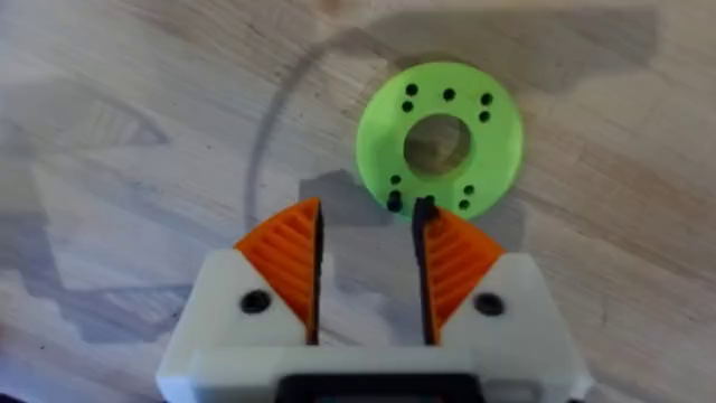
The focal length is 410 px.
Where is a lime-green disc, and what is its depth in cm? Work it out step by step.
Pixel: (439, 88)
Edge pixels: (357, 136), (522, 142)
Span in pixels = √((522 − 357)² + (142 − 136)²) = 165 px
Actual span ≈ 8.6 cm
Distance = focal length × actual span / span in pixels = 410 × 8.6 / 165 = 21.4 cm
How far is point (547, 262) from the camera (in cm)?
25.2
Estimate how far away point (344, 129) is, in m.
0.236
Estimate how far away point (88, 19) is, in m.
0.228
